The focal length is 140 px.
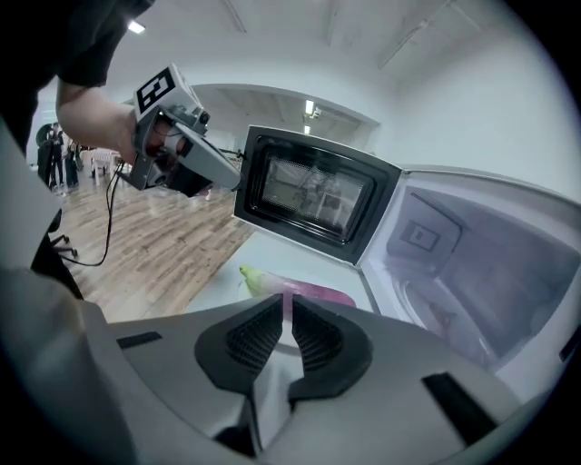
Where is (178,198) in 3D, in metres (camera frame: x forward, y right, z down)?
(2.197, -2.112, -0.603)

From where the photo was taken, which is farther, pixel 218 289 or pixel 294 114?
pixel 294 114

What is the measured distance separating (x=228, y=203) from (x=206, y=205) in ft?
1.50

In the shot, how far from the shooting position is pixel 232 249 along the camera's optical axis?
60.41 inches

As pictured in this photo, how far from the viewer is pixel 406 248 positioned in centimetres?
28.8

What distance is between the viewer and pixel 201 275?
1079 mm

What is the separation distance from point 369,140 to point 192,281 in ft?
11.06

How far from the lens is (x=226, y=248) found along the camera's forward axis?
151.7cm

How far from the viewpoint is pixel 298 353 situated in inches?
5.00

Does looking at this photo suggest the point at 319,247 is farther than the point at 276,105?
No

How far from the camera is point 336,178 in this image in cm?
27.8

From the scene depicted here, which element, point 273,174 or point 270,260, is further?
point 273,174

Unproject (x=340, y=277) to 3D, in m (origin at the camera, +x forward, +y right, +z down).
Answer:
(0.282, 0.116, 0.105)

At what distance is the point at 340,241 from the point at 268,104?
5.06 m

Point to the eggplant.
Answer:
(314,291)

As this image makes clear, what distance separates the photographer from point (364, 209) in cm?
27.3

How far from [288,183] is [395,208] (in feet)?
0.80

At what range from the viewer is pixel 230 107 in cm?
326.7
